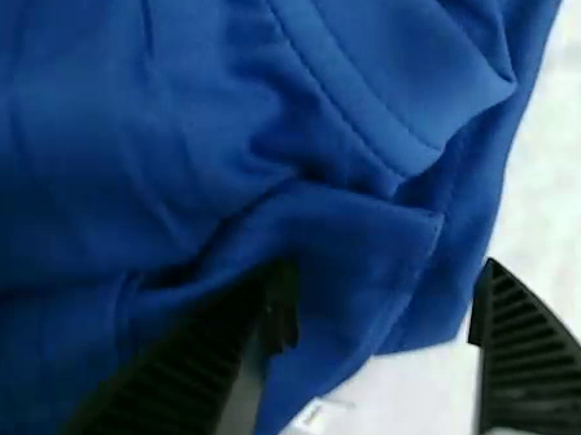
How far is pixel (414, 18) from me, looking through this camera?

Approximately 11.1 centimeters

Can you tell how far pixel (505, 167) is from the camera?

Approximately 13.4 centimeters

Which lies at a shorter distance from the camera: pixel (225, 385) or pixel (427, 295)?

Pixel (225, 385)

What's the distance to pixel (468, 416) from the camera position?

Approximately 15.3 centimeters

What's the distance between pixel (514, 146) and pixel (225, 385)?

Approximately 9.0 centimeters

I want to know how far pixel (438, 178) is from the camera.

Approximately 13.4 centimeters

